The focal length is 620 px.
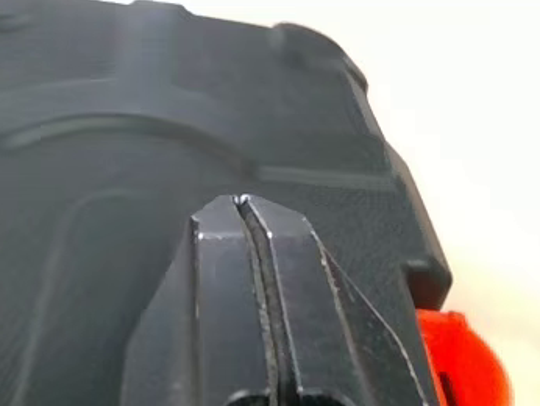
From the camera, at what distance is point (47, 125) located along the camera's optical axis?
137mm

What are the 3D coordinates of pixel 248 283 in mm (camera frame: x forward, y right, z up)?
(68, -2, -9)

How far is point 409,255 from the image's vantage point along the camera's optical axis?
0.457 ft

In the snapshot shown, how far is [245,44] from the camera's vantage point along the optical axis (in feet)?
0.597

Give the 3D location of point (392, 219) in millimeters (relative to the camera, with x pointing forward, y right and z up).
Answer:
(146, 28, -4)

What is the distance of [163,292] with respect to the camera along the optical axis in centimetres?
7.0

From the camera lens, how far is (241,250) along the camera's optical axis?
0.073 meters

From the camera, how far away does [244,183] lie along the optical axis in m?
0.138

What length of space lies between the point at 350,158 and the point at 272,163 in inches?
0.83

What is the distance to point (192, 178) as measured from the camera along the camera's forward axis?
134 mm

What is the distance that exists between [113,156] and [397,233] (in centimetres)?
6.6

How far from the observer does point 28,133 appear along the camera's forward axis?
0.134m

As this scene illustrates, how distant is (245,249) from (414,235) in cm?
7.9

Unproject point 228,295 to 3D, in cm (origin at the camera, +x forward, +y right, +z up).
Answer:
(6.6, -0.5, -1.0)

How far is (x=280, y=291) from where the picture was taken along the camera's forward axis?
6.8 centimetres
